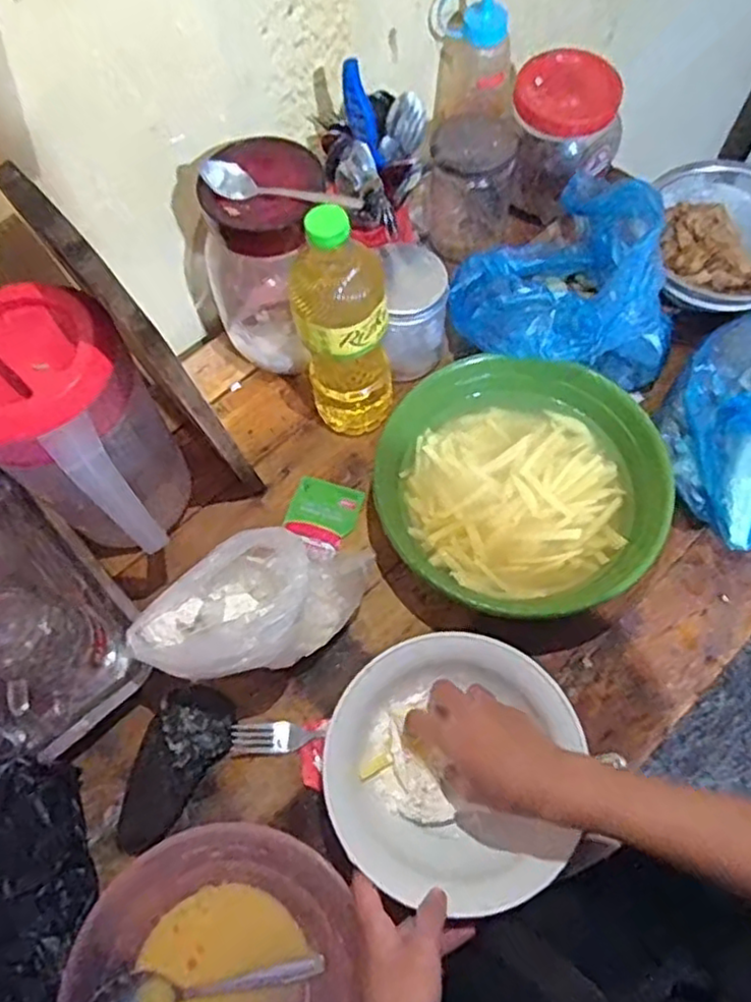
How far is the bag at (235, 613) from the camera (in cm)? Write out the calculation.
Endpoints: (128, 646), (373, 558)
True span ≈ 20.7 cm
Apparent span = √((373 - 128)² + (646 - 558)²) = 260 px
Focal length ≈ 690 px
Distance = focal length × true span / apparent span = 690 × 20.7 / 260 = 54.9 cm
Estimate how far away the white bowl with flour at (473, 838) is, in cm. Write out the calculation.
Endpoints: (458, 632), (458, 920)
True span ≈ 22.0 cm
Apparent span = 920 - 632 = 288 px
Distance = focal length × true span / apparent span = 690 × 22.0 / 288 = 52.7 cm
